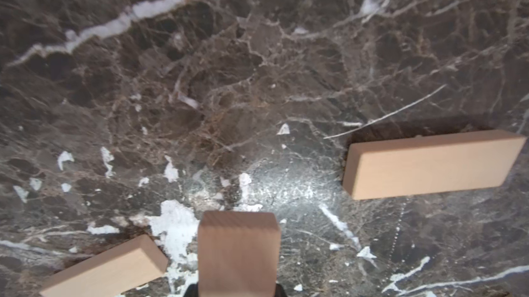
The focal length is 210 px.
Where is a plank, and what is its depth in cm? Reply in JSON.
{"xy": [244, 243], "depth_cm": 7.7}
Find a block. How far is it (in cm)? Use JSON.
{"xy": [466, 160], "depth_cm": 11.7}
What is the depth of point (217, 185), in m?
0.13
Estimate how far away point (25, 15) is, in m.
0.09
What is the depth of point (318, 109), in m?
0.12
